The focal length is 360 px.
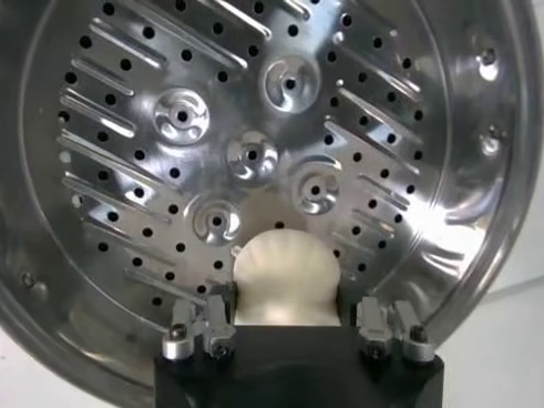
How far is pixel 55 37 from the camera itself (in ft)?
0.662

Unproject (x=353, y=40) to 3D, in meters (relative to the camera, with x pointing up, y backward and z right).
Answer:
(0.104, -0.230, 0.052)

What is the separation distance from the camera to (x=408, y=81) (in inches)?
9.45

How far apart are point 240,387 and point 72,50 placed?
0.668ft

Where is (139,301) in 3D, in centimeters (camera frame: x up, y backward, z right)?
(-7.0, -26.1, -9.6)

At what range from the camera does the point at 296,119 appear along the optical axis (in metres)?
0.238

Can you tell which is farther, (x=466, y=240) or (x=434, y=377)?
(x=466, y=240)

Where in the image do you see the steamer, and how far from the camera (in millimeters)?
(244, 166), 242 millimeters

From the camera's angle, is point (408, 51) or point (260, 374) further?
point (408, 51)

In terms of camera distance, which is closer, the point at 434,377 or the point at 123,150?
the point at 434,377

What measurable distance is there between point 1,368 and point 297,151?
16.93 inches

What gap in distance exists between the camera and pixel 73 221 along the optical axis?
0.786ft

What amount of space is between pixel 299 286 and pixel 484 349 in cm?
44.2

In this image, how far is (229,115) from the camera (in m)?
0.232

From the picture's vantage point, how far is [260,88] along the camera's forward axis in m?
0.229

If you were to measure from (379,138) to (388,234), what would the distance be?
0.071 meters

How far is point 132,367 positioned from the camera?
0.660 ft

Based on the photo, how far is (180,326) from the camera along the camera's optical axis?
151 mm
